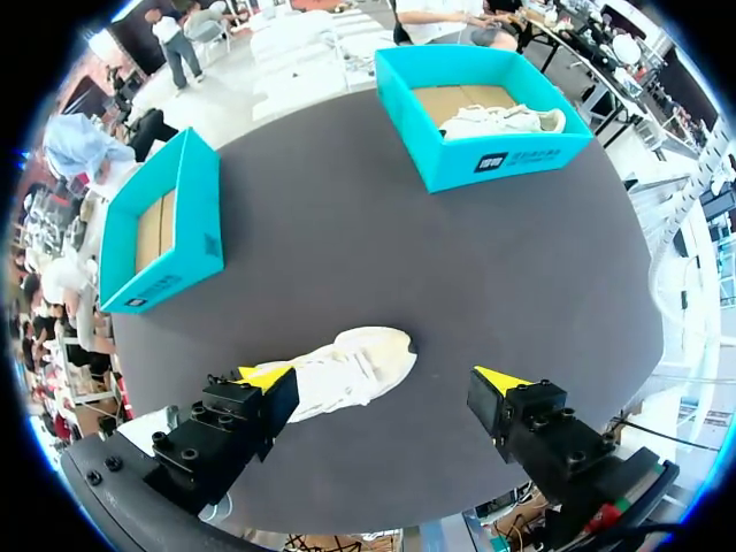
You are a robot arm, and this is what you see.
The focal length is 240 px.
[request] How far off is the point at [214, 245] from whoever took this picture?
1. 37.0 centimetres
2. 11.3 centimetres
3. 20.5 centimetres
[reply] 1
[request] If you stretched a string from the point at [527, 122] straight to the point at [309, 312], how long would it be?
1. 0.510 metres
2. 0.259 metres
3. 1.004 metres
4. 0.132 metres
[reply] 1
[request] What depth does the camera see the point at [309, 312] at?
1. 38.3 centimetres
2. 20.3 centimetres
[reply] 1
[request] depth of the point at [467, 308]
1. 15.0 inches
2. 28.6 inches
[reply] 1
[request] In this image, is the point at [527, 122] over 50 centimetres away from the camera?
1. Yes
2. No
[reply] 2
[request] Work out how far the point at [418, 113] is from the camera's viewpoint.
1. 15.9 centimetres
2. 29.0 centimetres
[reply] 2
